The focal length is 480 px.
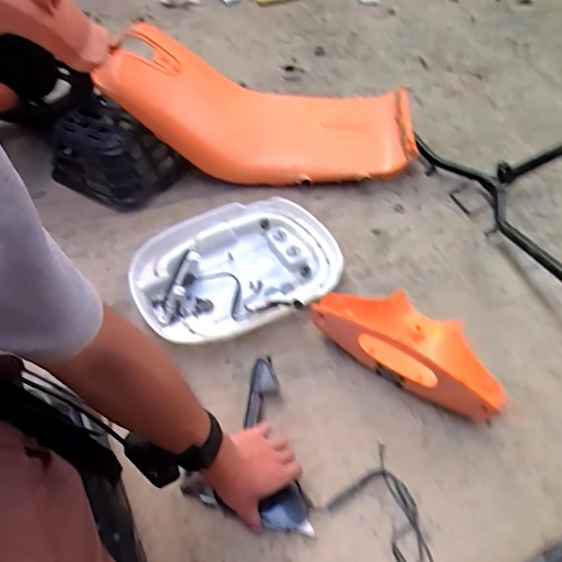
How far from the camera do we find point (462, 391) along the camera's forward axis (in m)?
0.646

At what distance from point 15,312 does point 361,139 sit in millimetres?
787

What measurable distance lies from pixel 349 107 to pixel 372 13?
36.8 centimetres

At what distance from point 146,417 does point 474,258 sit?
2.180 ft

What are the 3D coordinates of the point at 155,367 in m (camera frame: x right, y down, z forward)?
(-0.107, 0.073, 0.408)

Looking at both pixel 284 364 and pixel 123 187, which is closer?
pixel 284 364

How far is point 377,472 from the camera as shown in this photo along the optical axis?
66.0 cm

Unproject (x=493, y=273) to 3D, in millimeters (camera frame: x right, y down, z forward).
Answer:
(378, -13, 857)

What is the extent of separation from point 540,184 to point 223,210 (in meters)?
0.651

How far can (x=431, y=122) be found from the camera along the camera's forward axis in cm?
105.0

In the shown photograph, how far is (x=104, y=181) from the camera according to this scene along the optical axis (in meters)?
0.928

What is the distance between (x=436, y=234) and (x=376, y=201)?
0.133m

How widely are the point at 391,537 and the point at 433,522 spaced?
6.2 centimetres

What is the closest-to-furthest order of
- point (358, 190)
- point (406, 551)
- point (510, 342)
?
point (406, 551)
point (510, 342)
point (358, 190)

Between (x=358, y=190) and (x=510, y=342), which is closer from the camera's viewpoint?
(x=510, y=342)

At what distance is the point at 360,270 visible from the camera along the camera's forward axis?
0.875m

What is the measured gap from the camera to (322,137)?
38.44 inches

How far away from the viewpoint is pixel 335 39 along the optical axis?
119.0 centimetres

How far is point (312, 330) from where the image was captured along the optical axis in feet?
2.594

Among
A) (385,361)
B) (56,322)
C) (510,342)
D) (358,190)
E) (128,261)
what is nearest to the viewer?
(56,322)

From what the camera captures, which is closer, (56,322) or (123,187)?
(56,322)

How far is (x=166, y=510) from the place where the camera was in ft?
2.080

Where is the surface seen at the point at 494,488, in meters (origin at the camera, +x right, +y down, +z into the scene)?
(0.289, 0.282, 0.653)
